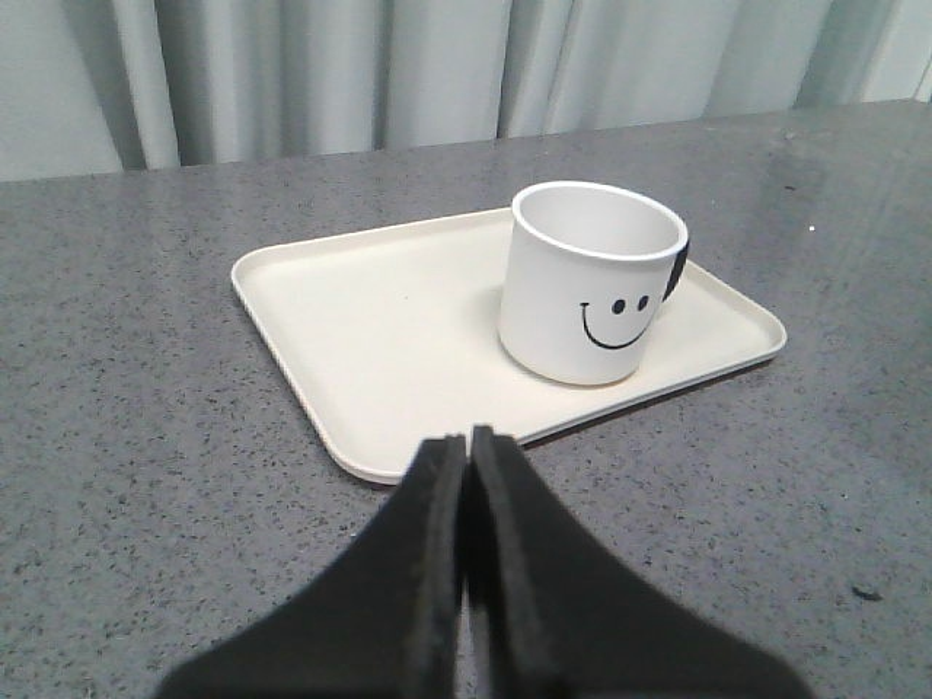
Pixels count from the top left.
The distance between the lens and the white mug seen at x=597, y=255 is 34.2 cm.
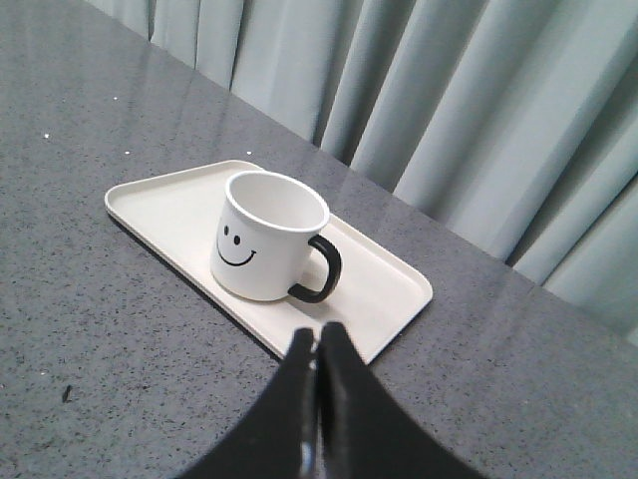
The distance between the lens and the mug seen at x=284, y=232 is 38.7 cm.
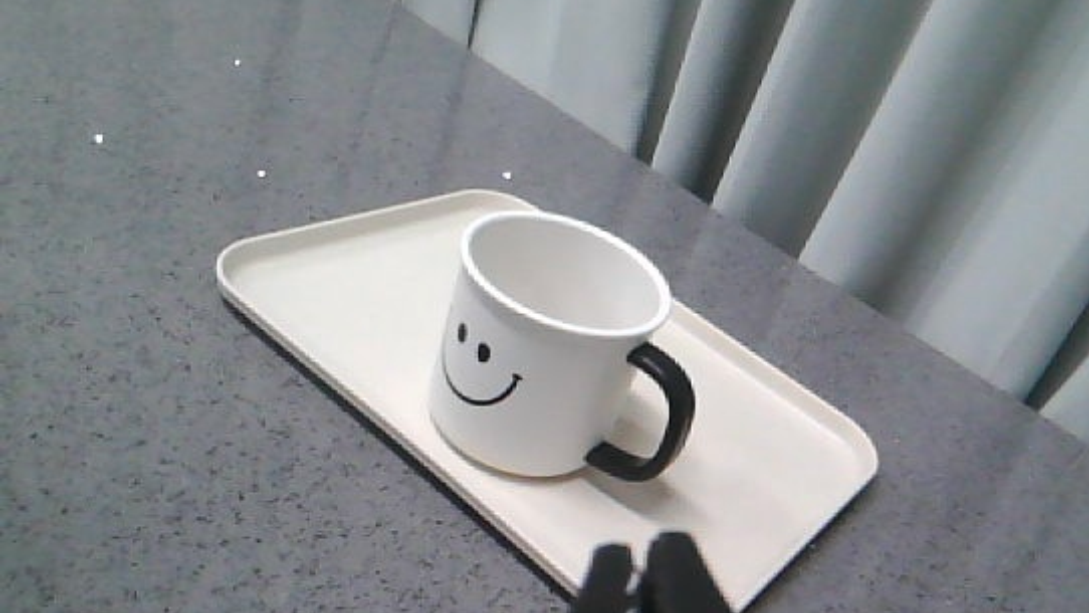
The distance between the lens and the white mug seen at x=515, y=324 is 38.5 cm.
